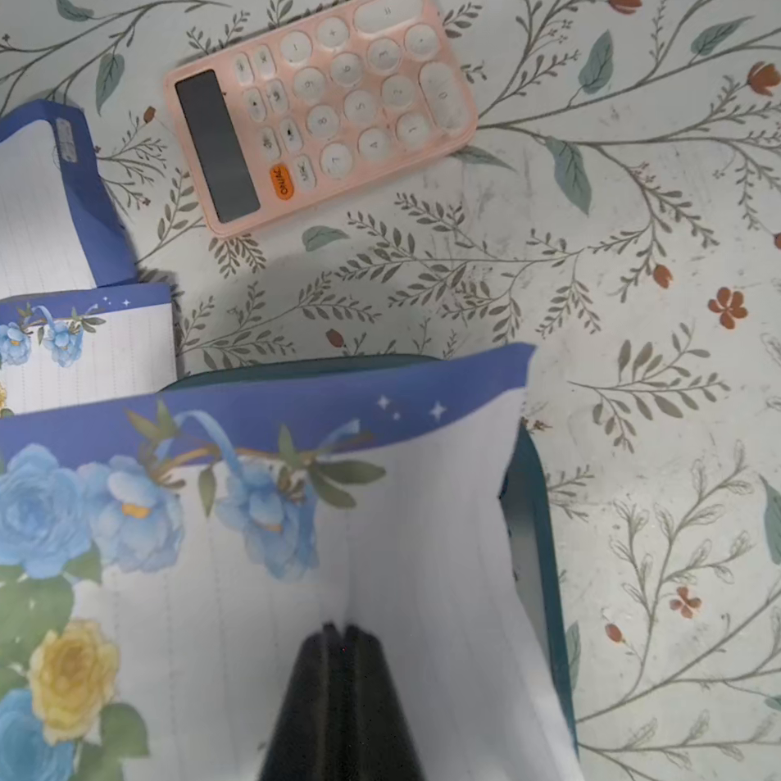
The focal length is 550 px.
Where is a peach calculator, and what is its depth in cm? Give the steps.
Position in the image: (324, 106)
Endpoints: (187, 158), (454, 56)
Size in pixels = √((454 − 187)² + (158 − 56)²) = 286 px
Real size ≈ 13.9 cm
Distance from the camera = focal length × real size ÷ size in pixels = 550 × 13.9 ÷ 286 = 26.7 cm
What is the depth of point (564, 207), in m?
0.27
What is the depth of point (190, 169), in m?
0.27
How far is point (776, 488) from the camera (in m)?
0.24
